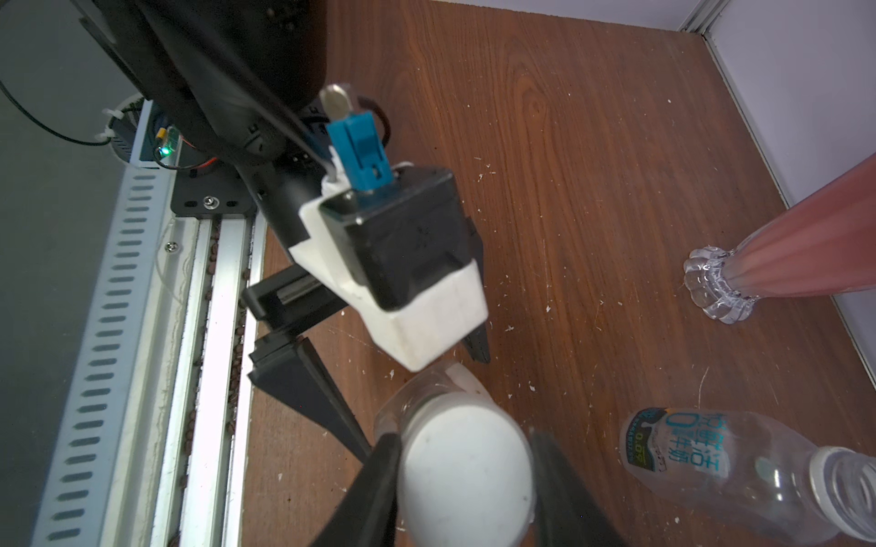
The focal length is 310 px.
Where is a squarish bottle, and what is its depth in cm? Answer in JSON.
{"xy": [734, 466], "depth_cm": 19.8}
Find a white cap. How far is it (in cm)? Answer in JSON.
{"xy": [466, 488], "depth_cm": 8.6}
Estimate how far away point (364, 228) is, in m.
0.074
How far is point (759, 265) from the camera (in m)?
0.301
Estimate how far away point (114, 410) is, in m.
0.240
